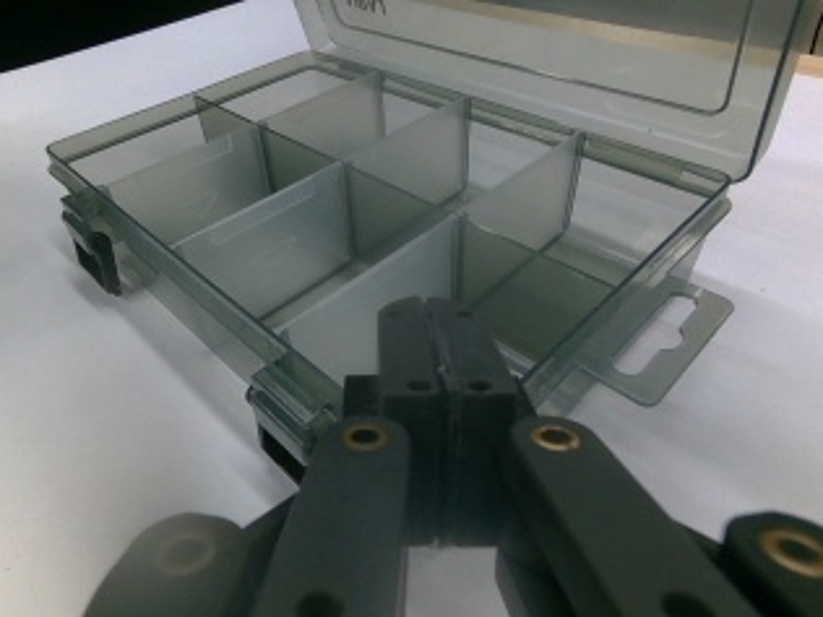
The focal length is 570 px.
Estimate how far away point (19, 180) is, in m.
0.28
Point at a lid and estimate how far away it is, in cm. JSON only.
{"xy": [660, 74], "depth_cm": 15.6}
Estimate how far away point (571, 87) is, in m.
0.18
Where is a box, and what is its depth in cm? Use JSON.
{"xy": [488, 157], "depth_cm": 22.3}
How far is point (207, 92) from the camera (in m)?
0.24
